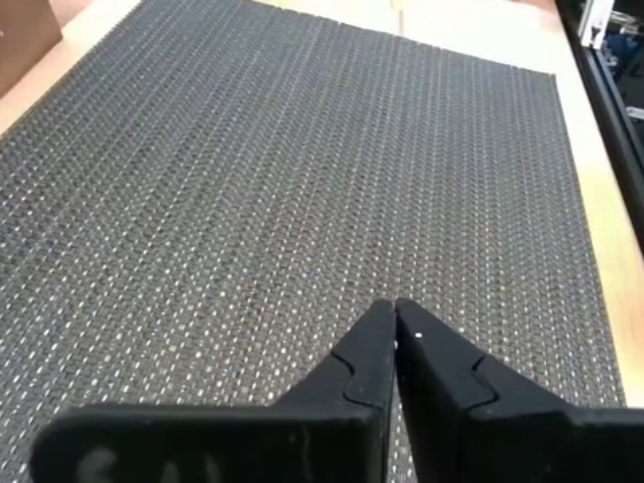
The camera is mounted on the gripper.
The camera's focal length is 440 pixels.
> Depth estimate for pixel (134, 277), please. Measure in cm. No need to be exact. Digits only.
22
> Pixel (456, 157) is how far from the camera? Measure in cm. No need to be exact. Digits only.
31
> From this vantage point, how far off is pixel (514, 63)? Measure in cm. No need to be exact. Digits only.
40
